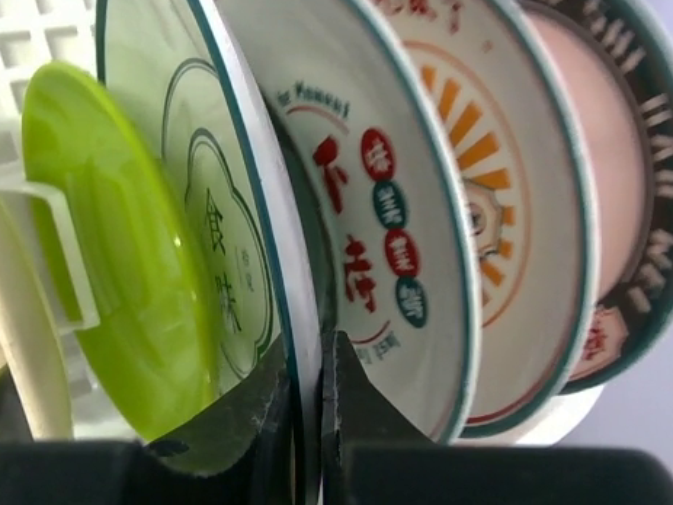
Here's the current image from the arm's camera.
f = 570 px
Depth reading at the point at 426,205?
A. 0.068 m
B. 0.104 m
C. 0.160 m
C
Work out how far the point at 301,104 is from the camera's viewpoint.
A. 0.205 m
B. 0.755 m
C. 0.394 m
A
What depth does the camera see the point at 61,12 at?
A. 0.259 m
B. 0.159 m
A
